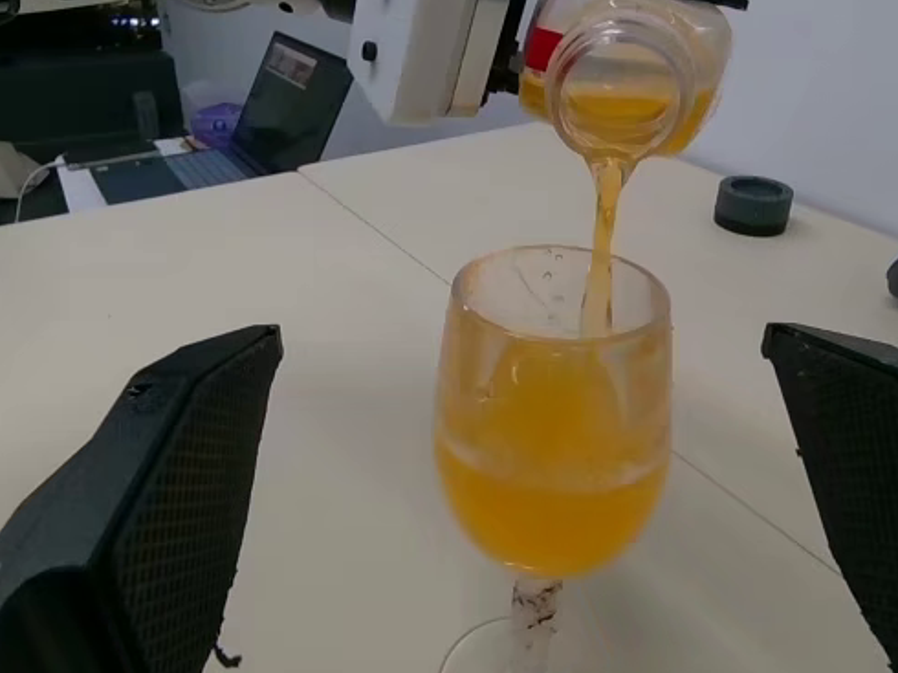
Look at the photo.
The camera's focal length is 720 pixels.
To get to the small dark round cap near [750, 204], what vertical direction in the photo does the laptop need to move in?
Down.
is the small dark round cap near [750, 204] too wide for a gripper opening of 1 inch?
Yes.
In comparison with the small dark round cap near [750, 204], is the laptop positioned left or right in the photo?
Left.
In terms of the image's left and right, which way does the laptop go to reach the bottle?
Right.
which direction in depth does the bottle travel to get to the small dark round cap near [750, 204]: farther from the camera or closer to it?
Farther.
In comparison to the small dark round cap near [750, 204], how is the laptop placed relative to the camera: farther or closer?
Farther.
